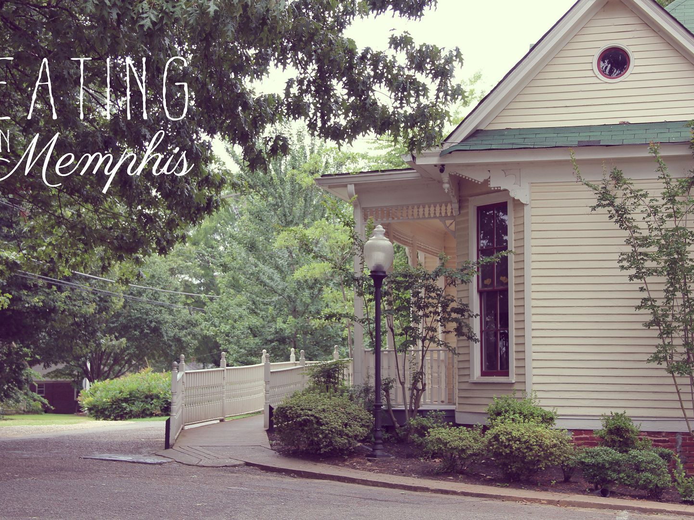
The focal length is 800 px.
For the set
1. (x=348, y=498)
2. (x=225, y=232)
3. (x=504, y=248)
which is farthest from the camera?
(x=225, y=232)

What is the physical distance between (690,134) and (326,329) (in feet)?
69.7

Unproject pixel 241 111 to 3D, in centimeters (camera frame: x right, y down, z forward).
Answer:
(-149, -210, 1124)

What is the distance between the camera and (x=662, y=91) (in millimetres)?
12606

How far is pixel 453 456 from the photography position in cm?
1048

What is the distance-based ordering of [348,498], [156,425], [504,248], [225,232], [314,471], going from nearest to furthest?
[348,498] → [314,471] → [504,248] → [156,425] → [225,232]

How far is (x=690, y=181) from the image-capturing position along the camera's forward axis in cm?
1062

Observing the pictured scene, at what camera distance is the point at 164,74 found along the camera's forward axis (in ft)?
34.1

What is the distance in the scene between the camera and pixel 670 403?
37.4 feet

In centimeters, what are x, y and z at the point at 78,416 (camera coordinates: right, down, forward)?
(-1471, 856, 4367)

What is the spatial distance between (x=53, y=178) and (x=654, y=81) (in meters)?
9.94

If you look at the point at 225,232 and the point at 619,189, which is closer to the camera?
the point at 619,189

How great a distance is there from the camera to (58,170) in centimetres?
1231

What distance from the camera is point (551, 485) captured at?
10.0 metres

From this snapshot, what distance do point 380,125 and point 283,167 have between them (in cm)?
2052

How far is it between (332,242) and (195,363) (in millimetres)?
37859

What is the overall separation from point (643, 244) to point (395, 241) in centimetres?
700

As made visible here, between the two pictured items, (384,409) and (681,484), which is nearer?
(681,484)

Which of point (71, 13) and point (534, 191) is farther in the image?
point (534, 191)

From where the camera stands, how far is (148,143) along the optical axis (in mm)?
10921

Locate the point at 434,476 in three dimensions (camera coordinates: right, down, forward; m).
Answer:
(1.15, 2.85, 10.46)

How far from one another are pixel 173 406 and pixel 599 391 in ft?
24.9

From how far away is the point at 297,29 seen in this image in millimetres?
10293
